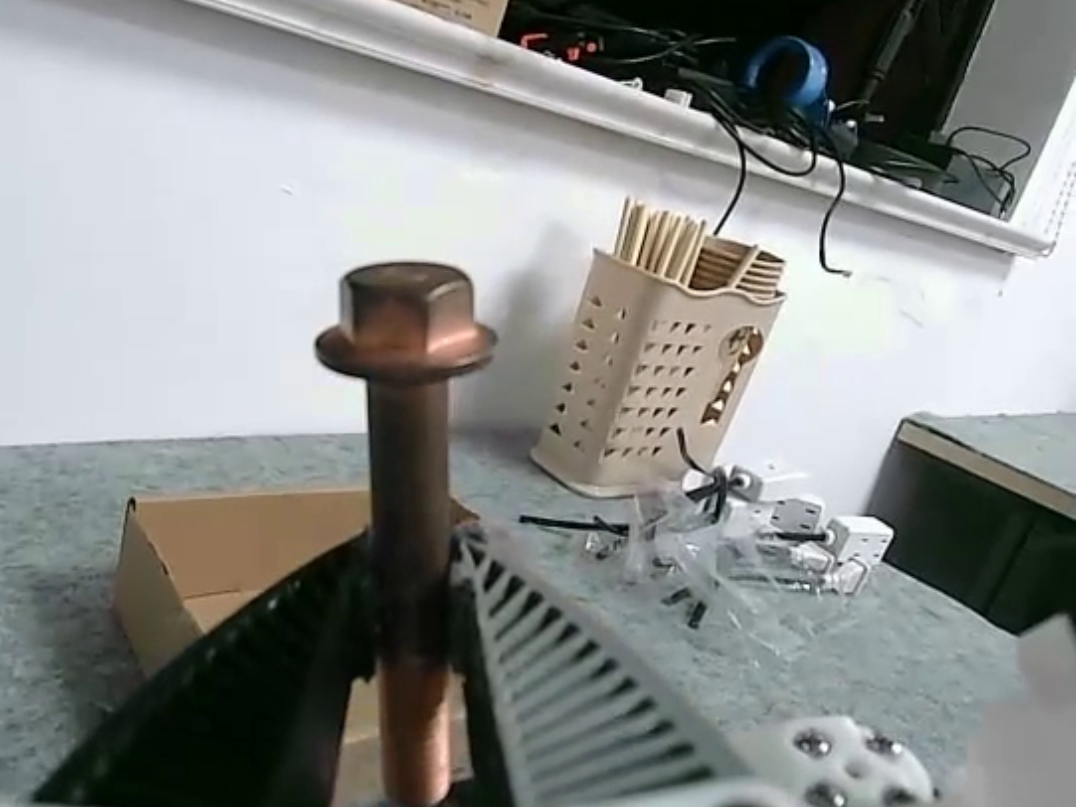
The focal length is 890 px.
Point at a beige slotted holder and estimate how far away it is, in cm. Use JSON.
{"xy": [663, 352], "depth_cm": 60.4}
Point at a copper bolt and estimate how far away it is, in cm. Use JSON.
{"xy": [410, 336], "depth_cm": 10.2}
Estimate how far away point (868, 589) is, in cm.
59.8
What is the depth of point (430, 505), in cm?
10.9
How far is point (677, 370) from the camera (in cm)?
62.0
